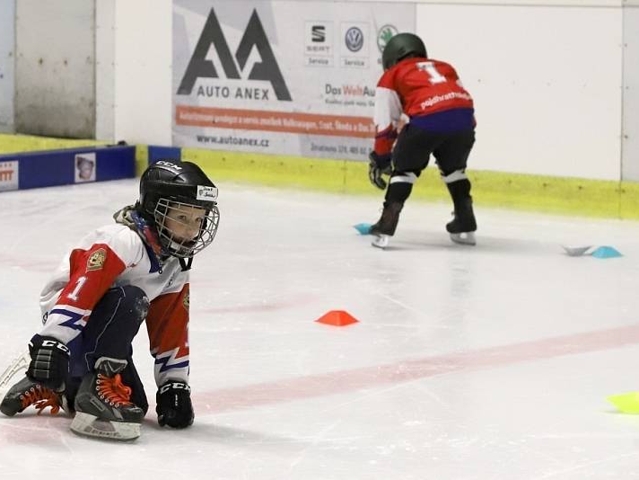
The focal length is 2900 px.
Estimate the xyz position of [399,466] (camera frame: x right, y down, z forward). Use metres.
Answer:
(0.21, 0.59, 7.56)

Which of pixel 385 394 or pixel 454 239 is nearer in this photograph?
pixel 385 394

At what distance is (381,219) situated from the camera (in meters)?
15.2

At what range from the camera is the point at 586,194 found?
57.6ft

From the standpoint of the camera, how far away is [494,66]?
1817 cm

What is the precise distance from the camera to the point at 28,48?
859 inches

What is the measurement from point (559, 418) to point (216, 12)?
11940 mm

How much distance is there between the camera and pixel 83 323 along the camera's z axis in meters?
7.63

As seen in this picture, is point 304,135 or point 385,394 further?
point 304,135

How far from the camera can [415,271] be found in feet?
45.5

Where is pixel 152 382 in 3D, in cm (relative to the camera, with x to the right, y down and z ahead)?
(-53, 45, 924)

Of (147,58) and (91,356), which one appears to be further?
(147,58)

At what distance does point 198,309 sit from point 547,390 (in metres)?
2.84

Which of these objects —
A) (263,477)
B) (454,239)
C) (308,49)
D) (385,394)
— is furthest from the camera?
(308,49)

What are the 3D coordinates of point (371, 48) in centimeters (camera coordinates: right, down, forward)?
(34, -125, 1895)

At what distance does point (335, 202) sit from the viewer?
18.5 metres

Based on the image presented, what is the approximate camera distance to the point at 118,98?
21273 mm

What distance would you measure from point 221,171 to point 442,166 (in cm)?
496

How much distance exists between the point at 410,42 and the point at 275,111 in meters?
4.43

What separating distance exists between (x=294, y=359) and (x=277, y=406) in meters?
1.33

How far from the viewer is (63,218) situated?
1678 cm

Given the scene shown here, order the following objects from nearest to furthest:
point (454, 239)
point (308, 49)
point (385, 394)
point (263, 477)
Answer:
point (263, 477)
point (385, 394)
point (454, 239)
point (308, 49)

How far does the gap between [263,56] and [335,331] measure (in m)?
8.99
